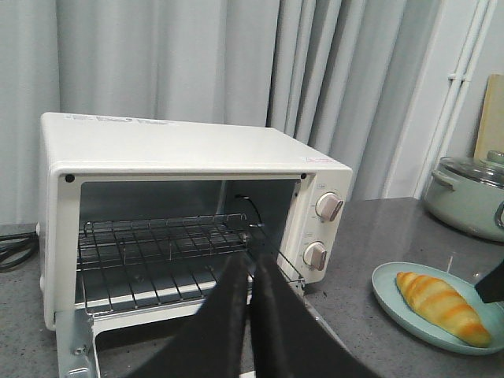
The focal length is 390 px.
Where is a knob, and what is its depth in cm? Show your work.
Position in the image: (327, 206)
Edges: (321, 218), (335, 194)
Apparent size = sqrt((335 - 321)**2 + (218 - 194)**2) = 28 px
Real size ~ 3.6 cm
Depth = focal length * real size / apparent size = 390 * 3.6 / 28 = 50.1 cm
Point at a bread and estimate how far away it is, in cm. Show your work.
Position in the image: (428, 294)
Edges: (433, 323), (455, 290)
Apparent size = sqrt((455 - 433)**2 + (323 - 290)**2) = 40 px
Real size ~ 6.0 cm
Depth = focal length * real size / apparent size = 390 * 6.0 / 40 = 58.5 cm
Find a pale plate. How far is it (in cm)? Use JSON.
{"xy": [387, 293], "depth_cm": 60.8}
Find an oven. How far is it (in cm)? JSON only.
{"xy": [150, 201], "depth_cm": 62.7}
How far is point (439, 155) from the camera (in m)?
1.074
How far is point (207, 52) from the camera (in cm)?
67.2
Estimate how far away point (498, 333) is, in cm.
56.1
